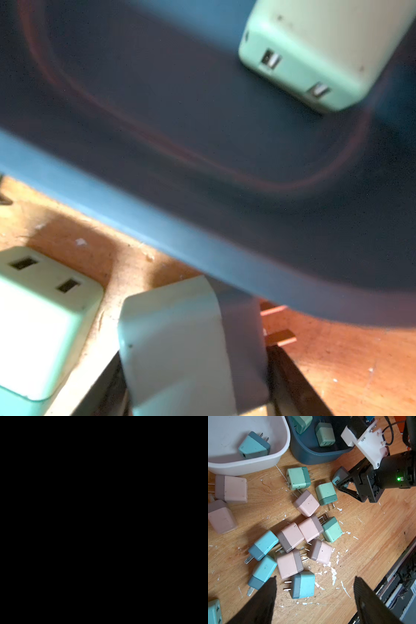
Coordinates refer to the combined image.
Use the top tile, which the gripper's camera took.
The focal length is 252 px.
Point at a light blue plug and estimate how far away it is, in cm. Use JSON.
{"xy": [176, 341], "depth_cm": 7.6}
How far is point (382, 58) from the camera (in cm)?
6.9
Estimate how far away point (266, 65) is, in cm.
8.1
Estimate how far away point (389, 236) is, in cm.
5.6
